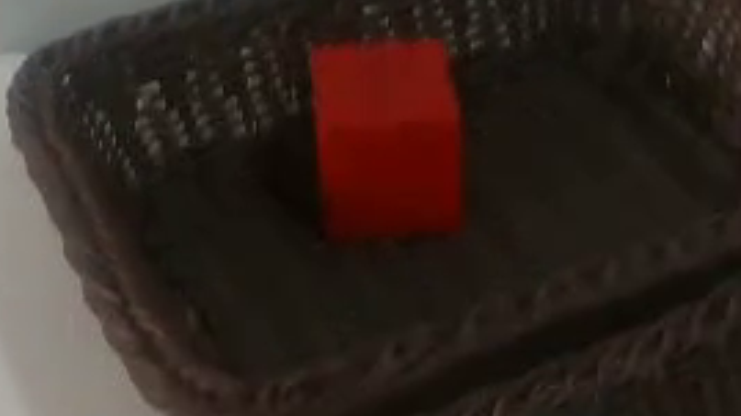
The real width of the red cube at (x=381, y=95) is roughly 4.9 centimetres.
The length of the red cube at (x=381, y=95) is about 7.0 centimetres.
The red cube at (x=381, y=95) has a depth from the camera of 58.6 centimetres.
